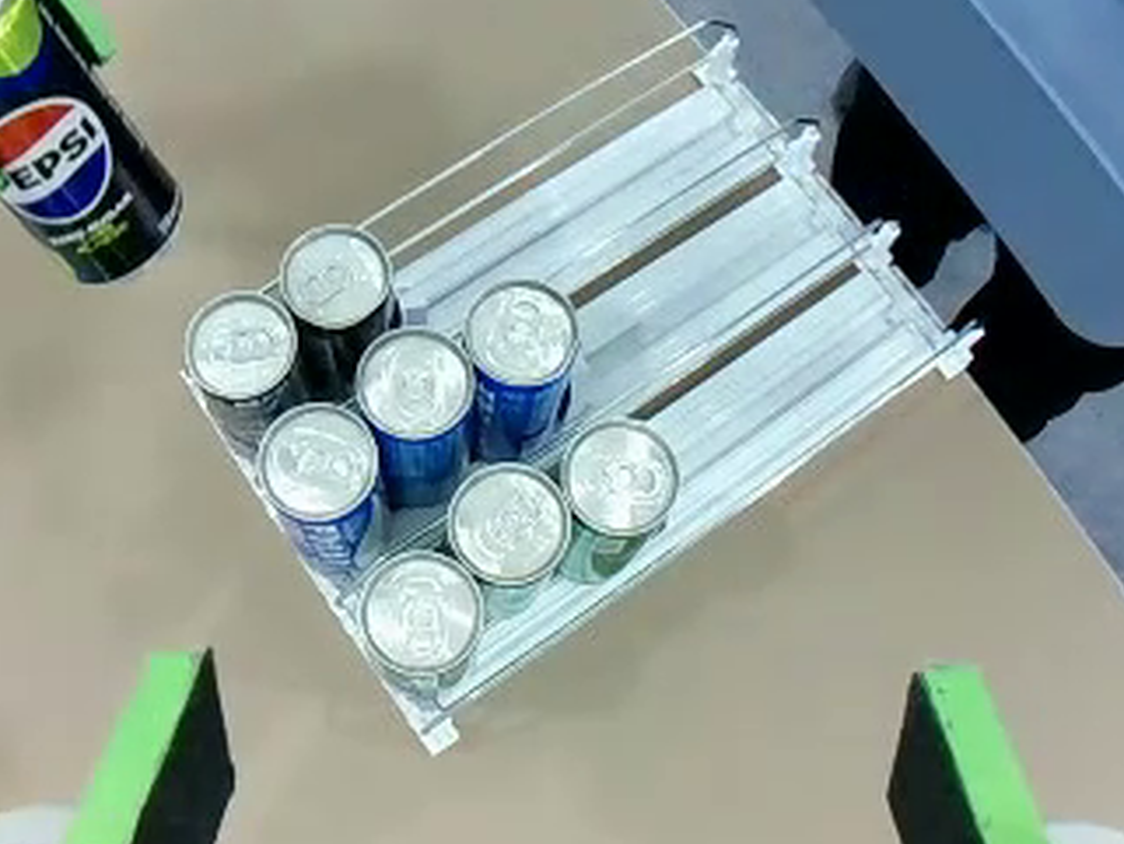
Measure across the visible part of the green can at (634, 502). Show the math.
Real span ≈ 4.3 cm
Edge pixels: (569, 502), (670, 502)
Apparent span = 670 − 569 = 101 px
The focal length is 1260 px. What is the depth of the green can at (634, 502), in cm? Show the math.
Depth = focal length × real span ÷ apparent span = 1260 × 4.3 ÷ 101 = 53.6 cm
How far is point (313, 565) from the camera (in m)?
0.639
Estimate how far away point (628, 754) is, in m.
0.631
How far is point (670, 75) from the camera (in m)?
0.768
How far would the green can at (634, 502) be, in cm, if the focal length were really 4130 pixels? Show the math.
Depth = focal length × real span ÷ apparent span = 4130 × 4.3 ÷ 101 = 175.8 cm
